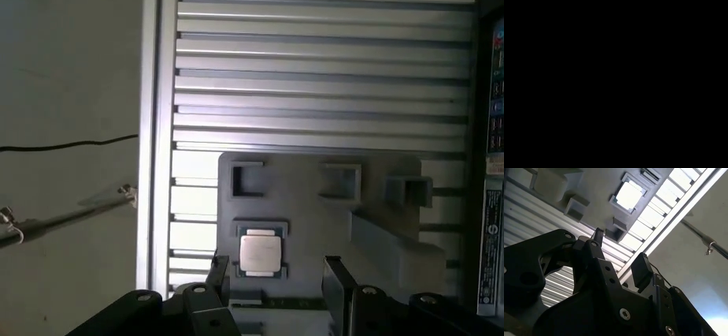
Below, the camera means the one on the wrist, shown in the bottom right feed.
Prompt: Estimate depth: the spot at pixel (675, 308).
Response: About 3.9 inches.

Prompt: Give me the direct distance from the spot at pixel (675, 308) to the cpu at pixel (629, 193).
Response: They're about 9.1 inches apart.

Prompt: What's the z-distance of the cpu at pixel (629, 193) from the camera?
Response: I'd say 10.7 inches.

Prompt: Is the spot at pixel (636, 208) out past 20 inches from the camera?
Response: no

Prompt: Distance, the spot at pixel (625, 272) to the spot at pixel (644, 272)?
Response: I'd say 11.2 inches.

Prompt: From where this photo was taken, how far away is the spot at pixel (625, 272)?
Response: 16.1 inches from the camera.

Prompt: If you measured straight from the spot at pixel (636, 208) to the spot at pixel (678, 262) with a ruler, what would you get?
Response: Roughly 51.1 inches.

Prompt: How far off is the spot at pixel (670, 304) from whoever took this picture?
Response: Looks like 3.3 inches.

